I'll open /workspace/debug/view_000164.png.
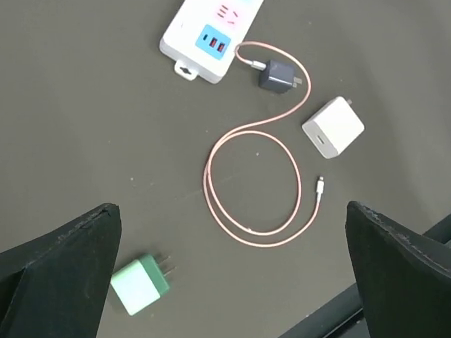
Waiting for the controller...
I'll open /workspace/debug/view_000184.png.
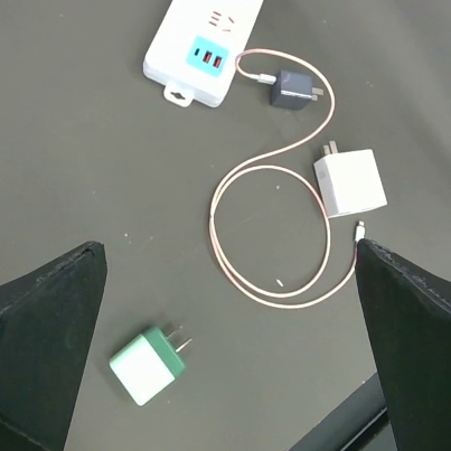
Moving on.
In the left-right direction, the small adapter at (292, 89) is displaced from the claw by 0.06 m right.
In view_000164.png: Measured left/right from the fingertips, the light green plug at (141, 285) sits 0.08 m left.
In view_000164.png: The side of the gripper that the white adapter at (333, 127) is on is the right.
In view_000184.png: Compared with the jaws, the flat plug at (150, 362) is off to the left.
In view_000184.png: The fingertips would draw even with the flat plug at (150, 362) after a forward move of 0.03 m.
